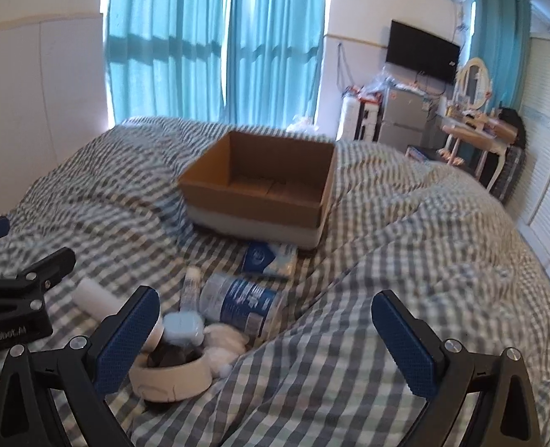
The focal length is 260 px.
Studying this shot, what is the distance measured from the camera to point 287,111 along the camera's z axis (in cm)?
239.9

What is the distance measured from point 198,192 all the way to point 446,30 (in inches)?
104.89

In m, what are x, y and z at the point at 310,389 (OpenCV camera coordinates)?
(0.027, 0.123, 0.160)

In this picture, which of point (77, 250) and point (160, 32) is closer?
point (77, 250)

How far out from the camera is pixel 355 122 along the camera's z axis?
1.855 m

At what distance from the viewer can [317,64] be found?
2.037 metres

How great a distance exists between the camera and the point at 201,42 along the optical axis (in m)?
1.509

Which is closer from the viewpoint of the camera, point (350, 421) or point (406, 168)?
point (350, 421)

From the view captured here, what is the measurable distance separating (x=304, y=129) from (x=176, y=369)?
6.144ft

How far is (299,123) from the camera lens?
183.1 centimetres

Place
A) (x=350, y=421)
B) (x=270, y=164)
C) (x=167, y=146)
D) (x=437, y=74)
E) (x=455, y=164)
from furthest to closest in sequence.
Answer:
1. (x=437, y=74)
2. (x=455, y=164)
3. (x=167, y=146)
4. (x=270, y=164)
5. (x=350, y=421)

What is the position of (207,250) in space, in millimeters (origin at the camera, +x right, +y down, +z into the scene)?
(-106, 44, 395)

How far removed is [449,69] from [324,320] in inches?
102.72

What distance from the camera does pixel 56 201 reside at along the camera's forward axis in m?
0.401

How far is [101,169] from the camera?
1.452 ft

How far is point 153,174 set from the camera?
0.464 m

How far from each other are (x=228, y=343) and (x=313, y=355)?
4.24 inches

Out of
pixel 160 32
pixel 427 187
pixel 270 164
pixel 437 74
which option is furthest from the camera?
pixel 437 74

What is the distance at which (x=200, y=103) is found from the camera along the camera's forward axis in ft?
5.925

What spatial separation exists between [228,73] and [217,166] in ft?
7.070

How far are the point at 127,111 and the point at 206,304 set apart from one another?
1.305 m

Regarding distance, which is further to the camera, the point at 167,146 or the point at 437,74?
the point at 437,74

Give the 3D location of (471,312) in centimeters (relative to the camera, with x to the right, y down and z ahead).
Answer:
(19.0, 8.7, 18.2)
